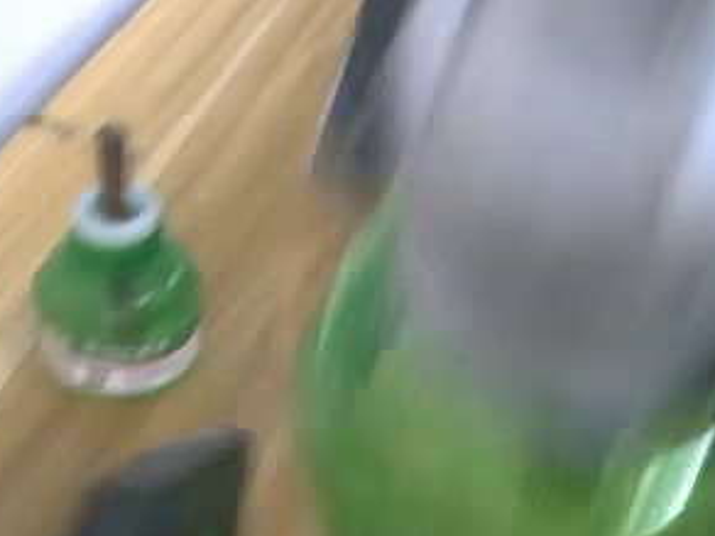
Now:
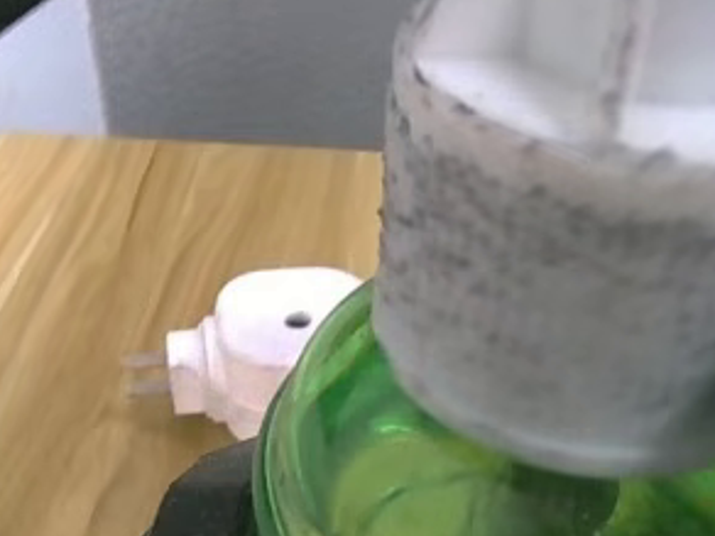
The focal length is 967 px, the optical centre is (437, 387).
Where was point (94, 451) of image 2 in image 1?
[316, 215]
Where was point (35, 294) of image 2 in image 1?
[272, 62]
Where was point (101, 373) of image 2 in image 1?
[328, 148]
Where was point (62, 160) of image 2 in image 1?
out of view
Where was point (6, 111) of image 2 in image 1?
out of view
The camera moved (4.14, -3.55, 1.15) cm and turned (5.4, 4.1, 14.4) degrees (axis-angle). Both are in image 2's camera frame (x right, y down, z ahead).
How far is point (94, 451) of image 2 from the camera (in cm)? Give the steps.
Match in image 1: (316, 215)
Lens distortion: small
With the camera's turn undone = (316, 215) rotated by (-5.4, -4.1, -14.4) degrees = (219, 349)
Parallax in x = 219 − 94 = 125 px
Pixels from centre = 219 − 437 = -218 px
Depth = (focal length × move right − pixels from centre × move ahead) / parallax = (967 × 4.14 − (-218) × 1.15) / 125 = (4003.38 − (-250.7)) / 125 = 4254.08 / 125 = 34.0 cm
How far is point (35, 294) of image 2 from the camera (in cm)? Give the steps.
Match in image 1: (272, 62)
Lens distortion: small
With the camera's turn undone = (272, 62) rotated by (-5.4, -4.1, -14.4) degrees = (141, 214)
Parallax in x = 141 − 35 = 106 px
Pixels from centre = 141 − 437 = -296 px
Depth = (focal length × move right − pixels from centre × move ahead) / parallax = (967 × 4.14 − (-296) × 1.15) / 106 = (4003.38 − (-340.4)) / 106 = 4343.78 / 106 = 41.0 cm
